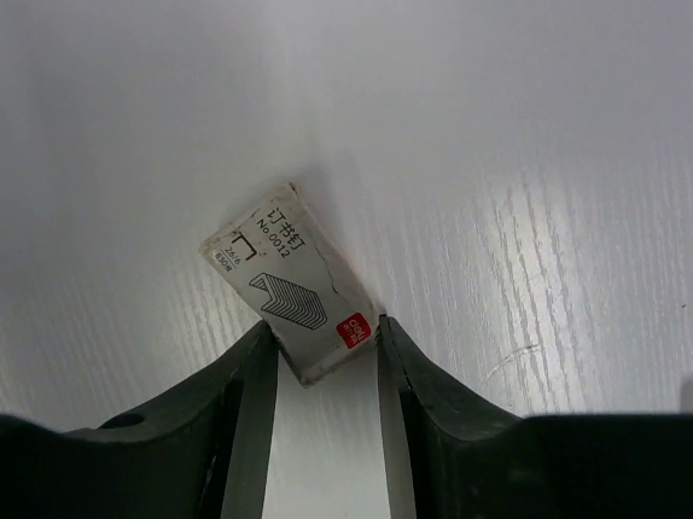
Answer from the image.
Q1. How far from the camera would you say point (490, 331) is?
A1. 5.9 in

Q2. What is the distance between point (647, 138) and point (332, 187), measured point to point?
A2. 3.7 in

Q3. From the camera, how far is point (332, 187)?
A3. 5.7 in

Q4. please estimate depth for point (349, 354)
A4. 5.6 in

